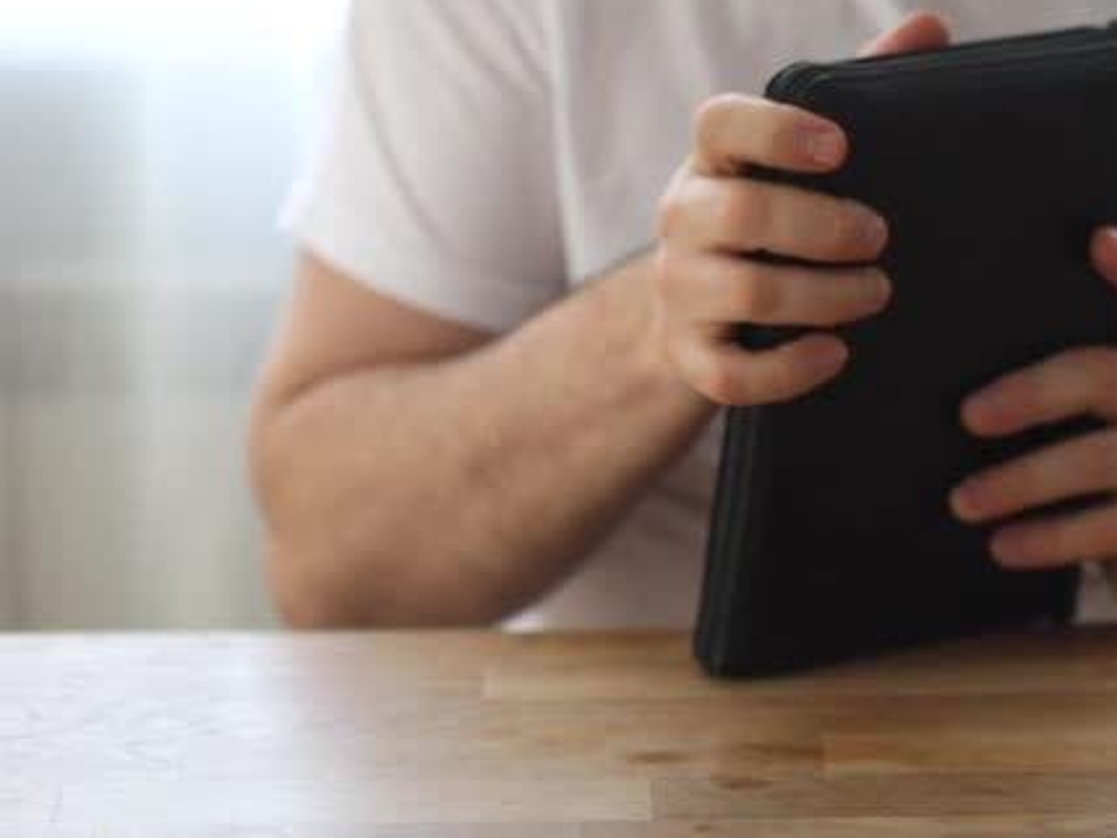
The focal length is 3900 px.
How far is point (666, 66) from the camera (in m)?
1.463
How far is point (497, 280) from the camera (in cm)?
148.1
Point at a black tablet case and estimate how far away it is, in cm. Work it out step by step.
Location: (940, 335)
Edge pixels: (789, 669), (1055, 32)
Apparent size = √((1055 - 789)² + (669 - 32)²) = 690 px
True size ≈ 22.5 cm
Distance = focal length · true size / apparent size = 3900 · 22.5 / 690 = 127.2 cm
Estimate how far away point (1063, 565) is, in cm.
133.7
